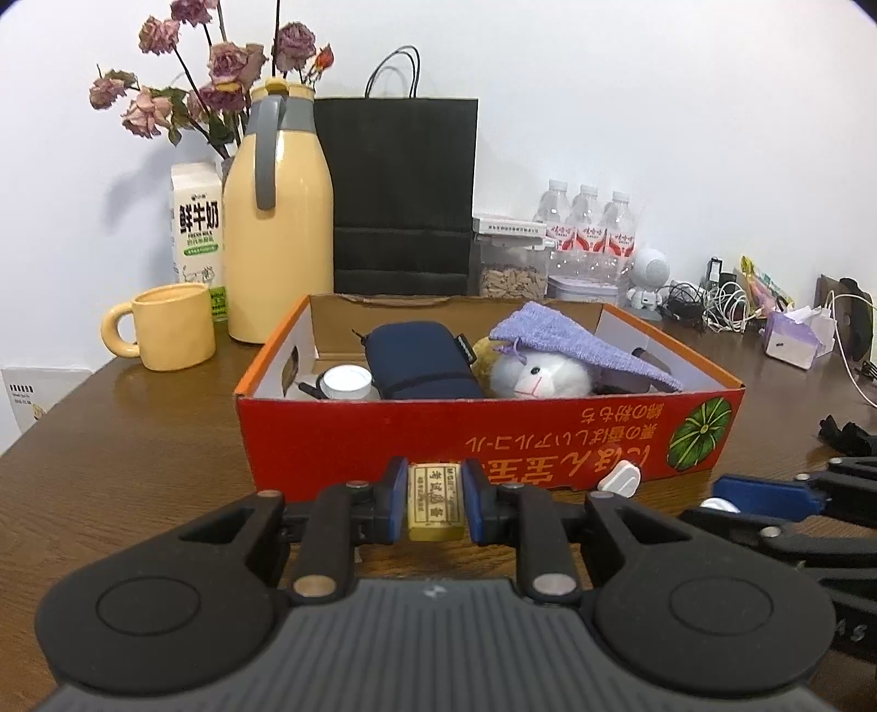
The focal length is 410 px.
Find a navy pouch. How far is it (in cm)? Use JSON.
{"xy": [420, 359], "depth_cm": 27.9}
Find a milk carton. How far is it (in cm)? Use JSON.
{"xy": [199, 230], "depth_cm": 46.8}
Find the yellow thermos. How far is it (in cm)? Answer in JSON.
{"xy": [280, 230], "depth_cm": 40.5}
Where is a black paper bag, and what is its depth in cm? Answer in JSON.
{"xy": [403, 192], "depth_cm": 53.9}
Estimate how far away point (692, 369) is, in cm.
28.9
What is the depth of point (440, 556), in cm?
19.0
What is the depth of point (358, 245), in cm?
55.9
